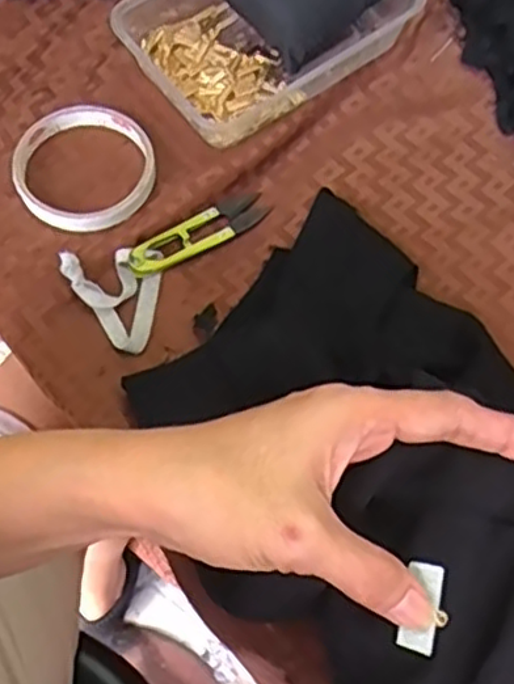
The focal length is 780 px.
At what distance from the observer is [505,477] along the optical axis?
0.297 metres

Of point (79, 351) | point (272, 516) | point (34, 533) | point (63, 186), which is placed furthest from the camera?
point (63, 186)

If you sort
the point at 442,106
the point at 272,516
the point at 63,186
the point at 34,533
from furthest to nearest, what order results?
the point at 442,106 → the point at 63,186 → the point at 34,533 → the point at 272,516

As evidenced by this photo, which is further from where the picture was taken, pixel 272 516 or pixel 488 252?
pixel 488 252

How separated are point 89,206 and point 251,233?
0.328ft

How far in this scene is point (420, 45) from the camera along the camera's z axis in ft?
1.765

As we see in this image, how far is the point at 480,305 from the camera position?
0.474 m

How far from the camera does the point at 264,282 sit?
0.464 metres

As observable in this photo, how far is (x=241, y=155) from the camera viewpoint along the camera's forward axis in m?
0.493

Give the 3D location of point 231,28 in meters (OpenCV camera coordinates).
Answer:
(-0.017, -0.210, 0.533)

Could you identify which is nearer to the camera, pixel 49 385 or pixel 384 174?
pixel 49 385

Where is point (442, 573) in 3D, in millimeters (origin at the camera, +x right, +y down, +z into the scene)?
(69, 86, 285)

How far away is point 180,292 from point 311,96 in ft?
0.532

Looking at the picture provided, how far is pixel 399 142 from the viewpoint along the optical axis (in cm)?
52.0

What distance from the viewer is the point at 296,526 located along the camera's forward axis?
25.5 centimetres

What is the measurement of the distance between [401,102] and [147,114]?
0.171 meters

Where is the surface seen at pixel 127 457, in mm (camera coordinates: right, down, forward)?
(-45, 40, 266)

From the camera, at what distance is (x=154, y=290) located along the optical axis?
45.5 centimetres

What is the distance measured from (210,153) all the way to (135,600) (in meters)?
0.709

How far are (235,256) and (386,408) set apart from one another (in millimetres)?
221

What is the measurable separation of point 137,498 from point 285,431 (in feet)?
0.184

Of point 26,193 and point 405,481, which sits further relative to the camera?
point 26,193

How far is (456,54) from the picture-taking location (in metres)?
0.534
